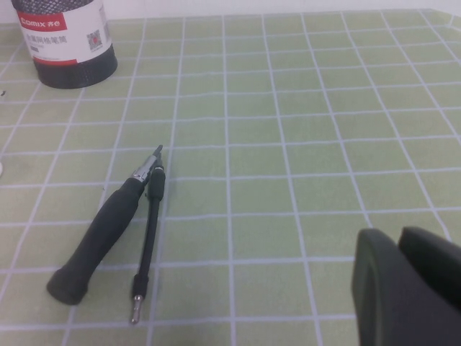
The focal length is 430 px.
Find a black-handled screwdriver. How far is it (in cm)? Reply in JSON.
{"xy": [68, 285], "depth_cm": 26.1}
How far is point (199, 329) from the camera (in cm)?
25.6
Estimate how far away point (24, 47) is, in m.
0.525
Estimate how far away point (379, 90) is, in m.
0.434
